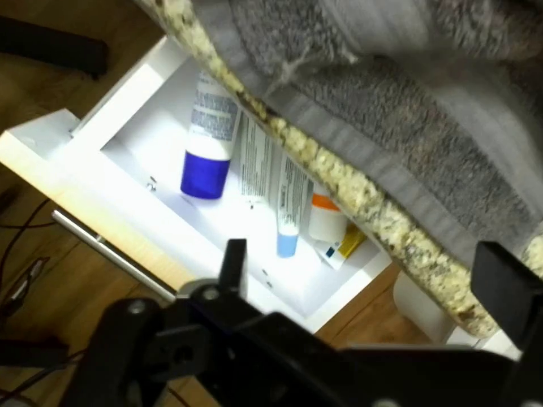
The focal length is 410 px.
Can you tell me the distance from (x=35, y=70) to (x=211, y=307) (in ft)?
3.470

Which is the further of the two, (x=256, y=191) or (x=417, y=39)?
(x=256, y=191)

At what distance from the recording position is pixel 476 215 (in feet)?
0.766

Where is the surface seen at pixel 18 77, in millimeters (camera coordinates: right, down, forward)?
(-576, -288, 972)

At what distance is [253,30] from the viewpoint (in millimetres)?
188

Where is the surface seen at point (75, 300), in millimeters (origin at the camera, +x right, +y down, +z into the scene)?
(-548, 272, 1185)

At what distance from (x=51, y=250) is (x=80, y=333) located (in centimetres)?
26.6

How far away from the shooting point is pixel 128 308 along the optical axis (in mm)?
106

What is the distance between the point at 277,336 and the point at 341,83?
0.152m

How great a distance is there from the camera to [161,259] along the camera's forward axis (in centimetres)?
27.4

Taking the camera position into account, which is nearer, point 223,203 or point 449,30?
point 449,30

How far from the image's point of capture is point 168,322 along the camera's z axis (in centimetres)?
11.3

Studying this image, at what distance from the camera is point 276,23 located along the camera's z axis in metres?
0.183

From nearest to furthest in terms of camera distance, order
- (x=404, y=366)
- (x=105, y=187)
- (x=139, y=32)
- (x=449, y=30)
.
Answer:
1. (x=404, y=366)
2. (x=449, y=30)
3. (x=105, y=187)
4. (x=139, y=32)

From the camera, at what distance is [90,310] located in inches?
47.30

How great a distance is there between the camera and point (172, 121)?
1.039ft

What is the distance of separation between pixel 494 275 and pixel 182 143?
0.795 ft

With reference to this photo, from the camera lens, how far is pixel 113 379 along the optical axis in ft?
0.276

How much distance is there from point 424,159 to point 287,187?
0.134 m

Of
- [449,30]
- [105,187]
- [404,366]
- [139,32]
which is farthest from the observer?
[139,32]

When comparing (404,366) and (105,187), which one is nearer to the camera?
(404,366)

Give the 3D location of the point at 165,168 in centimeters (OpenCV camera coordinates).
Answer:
(-8.2, -2.7, 32.4)
